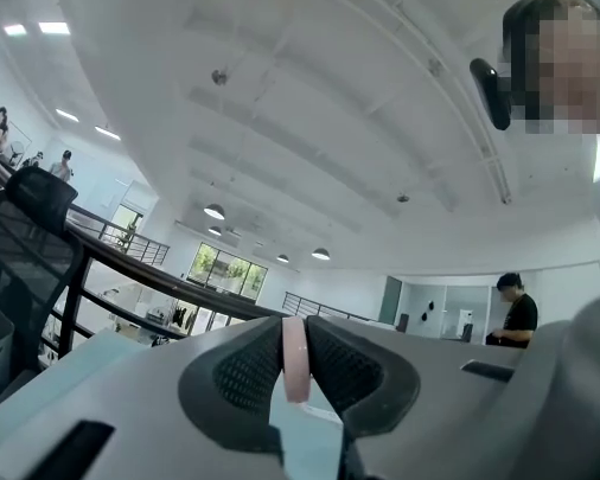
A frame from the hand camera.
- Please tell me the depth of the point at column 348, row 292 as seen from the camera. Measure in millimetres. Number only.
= 5677
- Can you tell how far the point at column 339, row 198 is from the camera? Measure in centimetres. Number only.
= 442.8
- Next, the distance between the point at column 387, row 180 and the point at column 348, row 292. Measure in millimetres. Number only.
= 3727
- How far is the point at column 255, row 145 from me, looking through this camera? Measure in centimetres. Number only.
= 339.9
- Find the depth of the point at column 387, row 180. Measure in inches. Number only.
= 131.2
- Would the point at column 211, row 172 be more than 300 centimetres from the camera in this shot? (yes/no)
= yes
